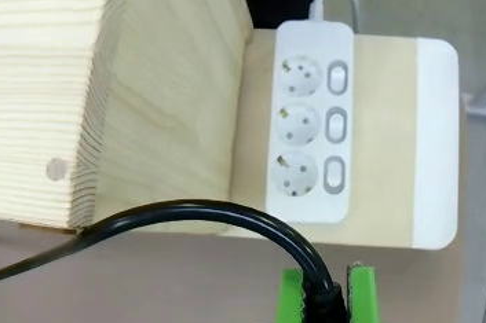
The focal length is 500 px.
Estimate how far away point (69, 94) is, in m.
0.159
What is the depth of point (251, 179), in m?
0.448
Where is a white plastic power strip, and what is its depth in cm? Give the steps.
Pixel: (313, 66)
Edges: (306, 223), (319, 21)
Size in the image = √((319 - 306)² + (223 - 21)²) = 202 px
True size ≈ 17.6 cm
Distance = focal length · true size / size in the image = 500 · 17.6 / 202 = 43.6 cm
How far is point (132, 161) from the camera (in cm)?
20.7
